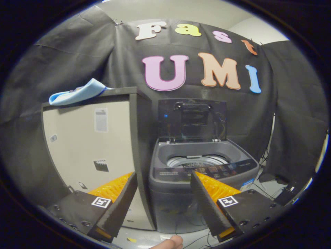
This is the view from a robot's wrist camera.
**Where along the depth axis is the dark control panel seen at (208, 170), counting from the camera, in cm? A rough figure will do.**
30 cm

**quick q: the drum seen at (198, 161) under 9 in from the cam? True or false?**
False

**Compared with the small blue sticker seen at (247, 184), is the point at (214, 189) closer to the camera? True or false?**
True

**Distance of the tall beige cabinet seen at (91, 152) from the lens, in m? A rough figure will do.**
0.24 m

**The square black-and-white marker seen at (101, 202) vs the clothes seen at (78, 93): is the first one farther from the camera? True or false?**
False

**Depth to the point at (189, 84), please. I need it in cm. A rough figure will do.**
70 cm

